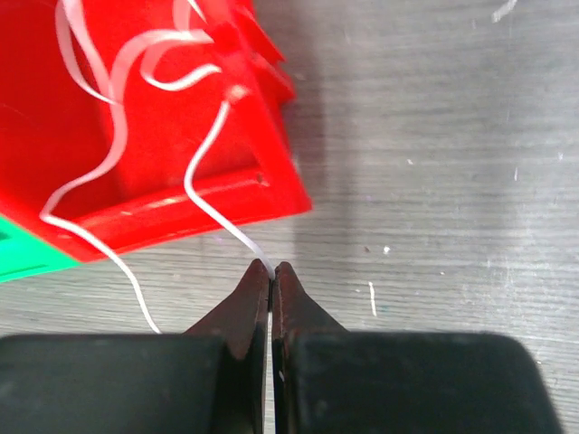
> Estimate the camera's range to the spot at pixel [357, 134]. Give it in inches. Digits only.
7.2
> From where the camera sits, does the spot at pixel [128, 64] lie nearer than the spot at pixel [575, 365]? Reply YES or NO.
NO
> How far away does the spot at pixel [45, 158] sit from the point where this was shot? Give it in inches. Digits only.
6.7
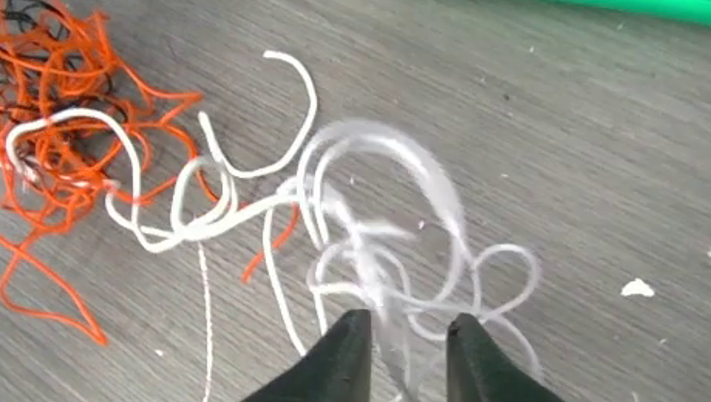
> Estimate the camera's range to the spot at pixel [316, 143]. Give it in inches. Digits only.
11.0
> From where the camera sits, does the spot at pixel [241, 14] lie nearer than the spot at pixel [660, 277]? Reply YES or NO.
NO
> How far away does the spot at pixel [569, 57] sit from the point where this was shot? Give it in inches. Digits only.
9.7
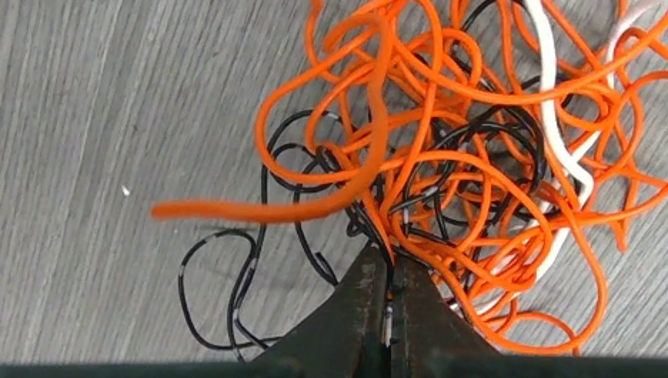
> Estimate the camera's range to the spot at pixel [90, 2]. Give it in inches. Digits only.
6.7
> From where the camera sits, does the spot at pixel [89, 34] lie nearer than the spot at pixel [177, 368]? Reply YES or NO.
NO
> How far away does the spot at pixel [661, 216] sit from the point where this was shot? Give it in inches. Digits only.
6.6
